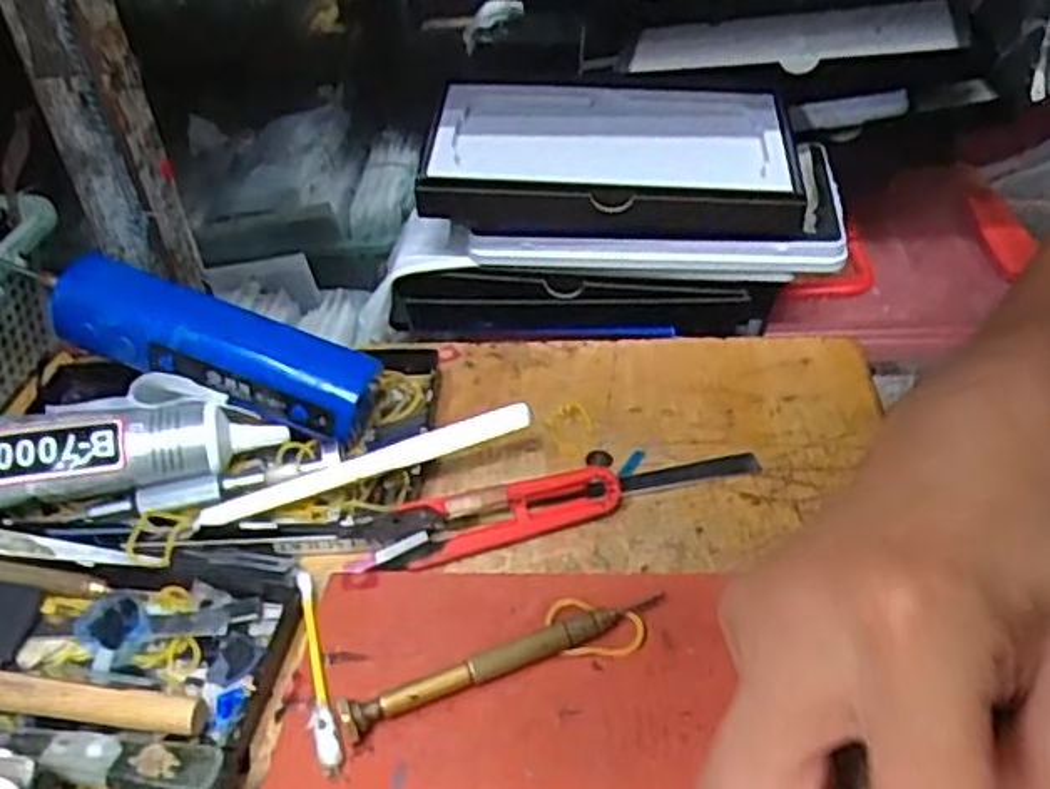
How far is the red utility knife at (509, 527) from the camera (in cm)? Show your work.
Edge pixels: (346, 564), (623, 494)
Real size across the line of sight ≈ 10.4 cm
Size in the image = √((623 - 346)² + (564 - 494)²) = 286 px
Focal length ≈ 940 px
Distance = focal length · real size / size in the image = 940 · 10.4 / 286 = 34.2 cm
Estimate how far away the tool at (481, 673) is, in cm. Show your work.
Edge pixels: (344, 729), (663, 593)
Real size across the line of sight ≈ 11.0 cm
Size in the image = √((663 - 344)² + (729 - 593)²) = 347 px
Distance = focal length · real size / size in the image = 940 · 11.0 / 347 = 29.8 cm
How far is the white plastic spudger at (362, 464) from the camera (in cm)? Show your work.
Edge pixels: (193, 525), (530, 412)
Real size across the line of sight ≈ 13.4 cm
Size in the image = √((530 - 193)² + (525 - 412)²) = 355 px
Distance = focal length · real size / size in the image = 940 · 13.4 / 355 = 35.5 cm
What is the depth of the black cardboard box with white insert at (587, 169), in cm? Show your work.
Edge pixels: (422, 159), (801, 166)
Real size across the line of sight ≈ 18.4 cm
Size in the image = √((801 - 422)² + (166 - 159)²) = 379 px
Distance = focal length · real size / size in the image = 940 · 18.4 / 379 = 45.6 cm
